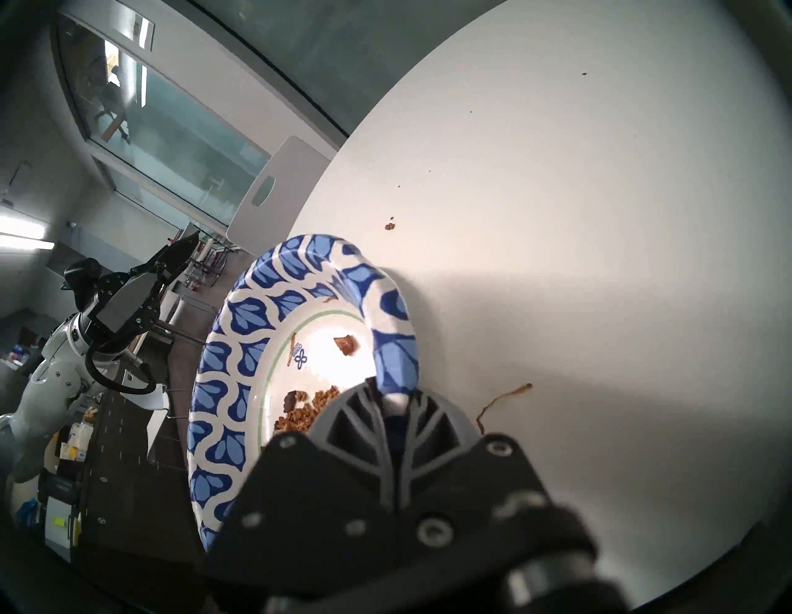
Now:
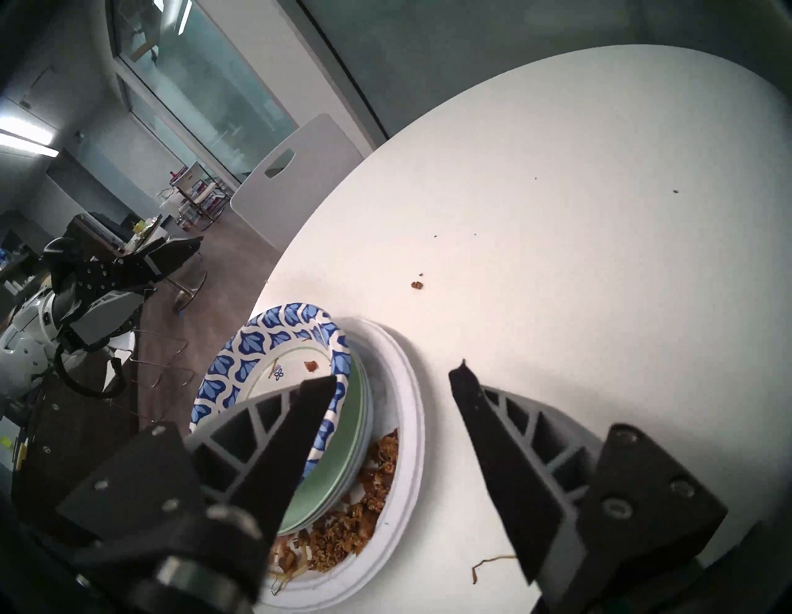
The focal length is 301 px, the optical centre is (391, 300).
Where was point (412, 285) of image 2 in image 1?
[386, 227]
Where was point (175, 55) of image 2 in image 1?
[145, 126]
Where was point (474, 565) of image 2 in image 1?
[478, 416]
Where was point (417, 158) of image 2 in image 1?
[375, 138]
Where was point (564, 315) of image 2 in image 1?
[510, 193]
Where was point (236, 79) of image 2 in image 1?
[207, 133]
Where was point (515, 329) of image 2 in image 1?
[472, 220]
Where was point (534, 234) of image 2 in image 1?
[476, 149]
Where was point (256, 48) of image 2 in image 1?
[217, 96]
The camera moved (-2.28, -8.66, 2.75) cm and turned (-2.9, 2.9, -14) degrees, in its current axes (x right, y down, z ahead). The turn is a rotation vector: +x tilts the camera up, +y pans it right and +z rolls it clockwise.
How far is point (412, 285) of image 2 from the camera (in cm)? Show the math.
Match in image 1: (386, 227)
Lens distortion: small
Corrected for the turn = (386, 227) rotated by (2.9, -2.9, 14) degrees = (391, 210)
Parallax in y = 210 - 285 = -75 px
Pixels from centre = 210 - 300 = -90 px
Depth = (focal length * move down - pixels from centre * move ahead) / parallax = (301 * (-8.66) - (-90) * 2.75) / (-75) = (-2606.66 - (-247.5)) / (-75) = -2359.16 / (-75) = 31.5 cm
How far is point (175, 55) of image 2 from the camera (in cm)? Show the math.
Match in image 1: (145, 126)
Lens distortion: too large to triangulate
Depth by eye ~ 186.0 cm
